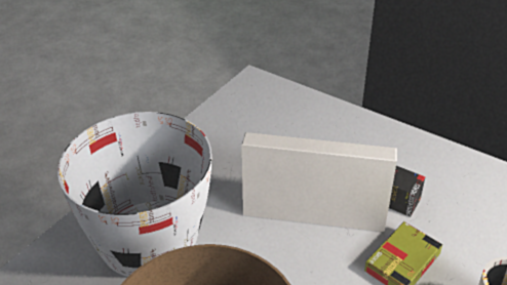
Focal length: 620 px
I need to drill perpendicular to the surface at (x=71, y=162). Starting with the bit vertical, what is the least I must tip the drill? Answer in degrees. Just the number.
84

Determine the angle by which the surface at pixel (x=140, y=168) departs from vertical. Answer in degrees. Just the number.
12

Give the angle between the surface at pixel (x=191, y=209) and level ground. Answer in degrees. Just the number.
82

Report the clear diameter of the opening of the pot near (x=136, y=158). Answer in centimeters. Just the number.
10.0

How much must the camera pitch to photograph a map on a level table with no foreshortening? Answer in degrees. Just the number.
49

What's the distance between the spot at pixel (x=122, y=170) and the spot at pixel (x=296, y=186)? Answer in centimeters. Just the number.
13.5

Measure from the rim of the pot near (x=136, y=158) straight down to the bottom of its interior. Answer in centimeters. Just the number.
8.0

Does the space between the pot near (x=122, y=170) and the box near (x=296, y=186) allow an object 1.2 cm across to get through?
Yes.

